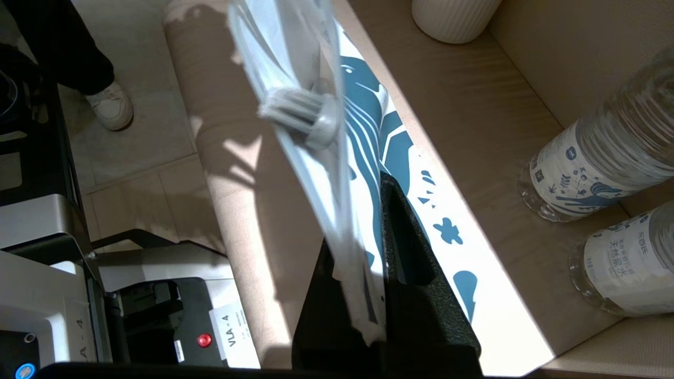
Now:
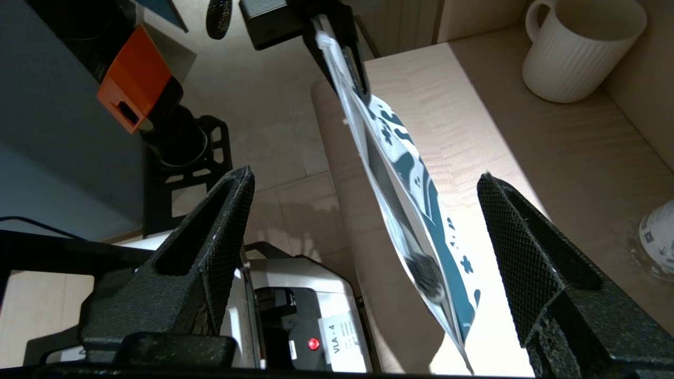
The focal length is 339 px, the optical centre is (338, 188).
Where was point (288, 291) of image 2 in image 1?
[173, 284]
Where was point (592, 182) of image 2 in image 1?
[484, 126]
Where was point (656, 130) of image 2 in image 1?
[537, 72]
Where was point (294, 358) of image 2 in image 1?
[181, 360]
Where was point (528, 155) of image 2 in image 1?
[420, 98]
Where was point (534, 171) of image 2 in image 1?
[427, 115]
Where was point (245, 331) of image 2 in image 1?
[80, 344]
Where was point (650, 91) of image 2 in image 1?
[532, 29]
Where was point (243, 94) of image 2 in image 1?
[109, 57]
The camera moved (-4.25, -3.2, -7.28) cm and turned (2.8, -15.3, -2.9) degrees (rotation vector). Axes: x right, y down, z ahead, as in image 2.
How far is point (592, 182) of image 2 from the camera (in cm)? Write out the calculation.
In image 1: (484, 126)
Lens distortion: small
Without the rotation = (484, 126) rotated by (-2.8, 15.3, 2.9) degrees = (610, 145)
Shift in y = 145 - 182 = -37 px
Pixels from centre = 145 - 188 = -43 px
Depth = (focal length * move down - pixels from centre * move ahead) / shift = (339 * (-3.2) - (-43) * (-7.28)) / (-37) = (-1084.8 - 313.04) / (-37) = -1397.84 / (-37) = 37.8 cm
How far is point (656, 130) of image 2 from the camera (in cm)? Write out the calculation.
In image 1: (537, 72)
Lens distortion: small
Without the rotation = (537, 72) rotated by (-2.8, 15.3, 2.9) degrees = (687, 80)
Shift in y = 80 - 130 = -50 px
Pixels from centre = 80 - 188 = -108 px
Depth = (focal length * move down - pixels from centre * move ahead) / shift = (339 * (-3.2) - (-108) * (-7.28)) / (-50) = (-1084.8 - 786.24) / (-50) = -1871.04 / (-50) = 37.4 cm
